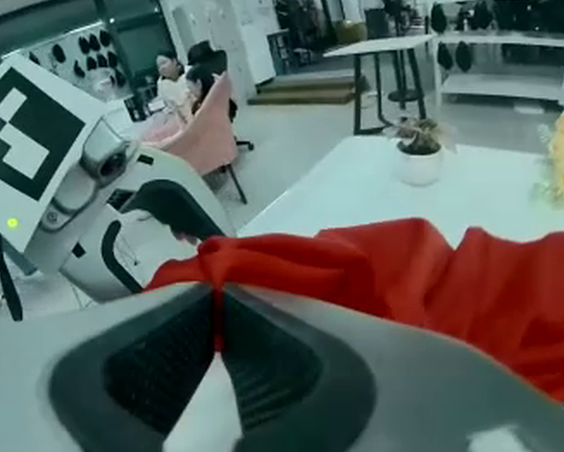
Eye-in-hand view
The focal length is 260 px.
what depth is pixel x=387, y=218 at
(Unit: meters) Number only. 0.29
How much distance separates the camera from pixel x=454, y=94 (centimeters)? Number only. 251
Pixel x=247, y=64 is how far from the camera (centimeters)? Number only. 375
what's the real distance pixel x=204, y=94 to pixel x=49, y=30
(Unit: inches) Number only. 125
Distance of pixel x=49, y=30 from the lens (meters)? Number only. 1.92
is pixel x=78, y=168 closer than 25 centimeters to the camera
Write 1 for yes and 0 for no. 1
